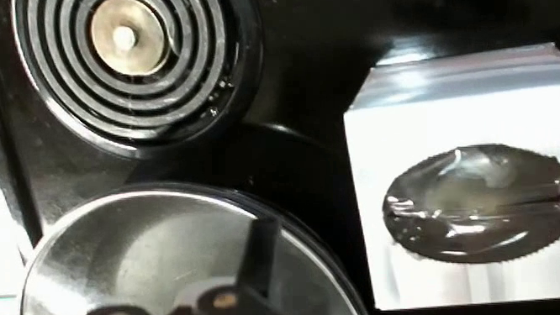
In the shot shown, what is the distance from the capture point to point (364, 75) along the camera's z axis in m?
0.424

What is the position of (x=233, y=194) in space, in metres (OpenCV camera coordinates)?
(-0.030, 0.024, 0.403)

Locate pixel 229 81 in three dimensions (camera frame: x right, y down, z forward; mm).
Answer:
(-35, -54, 449)

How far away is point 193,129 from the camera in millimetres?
469

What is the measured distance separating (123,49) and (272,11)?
109 millimetres

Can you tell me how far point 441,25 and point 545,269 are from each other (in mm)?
177

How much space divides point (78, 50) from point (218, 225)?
161mm

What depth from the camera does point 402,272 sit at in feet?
1.047

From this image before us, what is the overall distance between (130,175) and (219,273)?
0.107 metres

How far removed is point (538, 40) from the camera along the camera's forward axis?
0.388 m

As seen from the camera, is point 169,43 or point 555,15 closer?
point 555,15

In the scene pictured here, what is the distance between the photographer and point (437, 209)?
30.4 cm

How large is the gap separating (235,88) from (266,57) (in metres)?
0.032

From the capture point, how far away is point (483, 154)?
289 mm

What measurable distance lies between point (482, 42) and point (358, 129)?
0.486 feet

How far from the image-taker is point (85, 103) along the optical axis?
47.2 cm

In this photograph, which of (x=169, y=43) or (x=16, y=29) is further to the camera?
(x=16, y=29)

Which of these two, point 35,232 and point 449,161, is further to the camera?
point 35,232

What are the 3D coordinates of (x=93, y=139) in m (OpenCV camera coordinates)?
(-0.142, -0.013, 0.491)

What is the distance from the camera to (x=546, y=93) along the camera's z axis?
27.4 cm

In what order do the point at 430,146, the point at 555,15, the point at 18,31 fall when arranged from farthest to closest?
the point at 18,31 → the point at 555,15 → the point at 430,146

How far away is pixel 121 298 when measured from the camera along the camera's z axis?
49.0 centimetres

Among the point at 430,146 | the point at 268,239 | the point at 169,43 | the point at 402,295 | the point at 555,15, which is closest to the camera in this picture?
the point at 268,239
